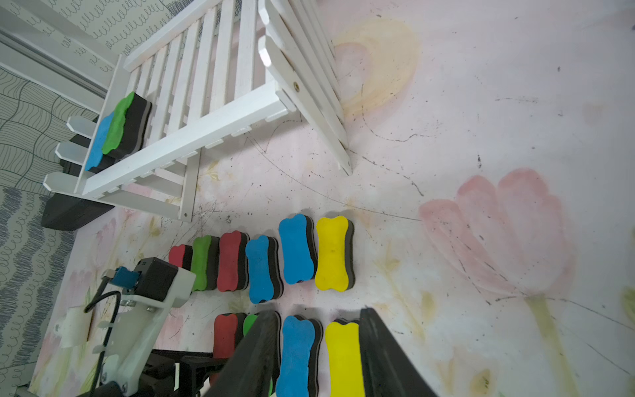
Query: The point at <152, 380> is how far from the point at <72, 350>?
(1) 4.6 inches
(2) 9.0 inches
(3) 17.9 inches
(4) 2.3 inches
Result: 3
Query: Let me know the depth of the point at <152, 380>.
(1) 4.3 inches
(2) 6.7 inches
Result: 2
Query: Distance from camera to the point at <78, 232>: does it exceed 40 inches?
(1) No
(2) Yes
Result: 1
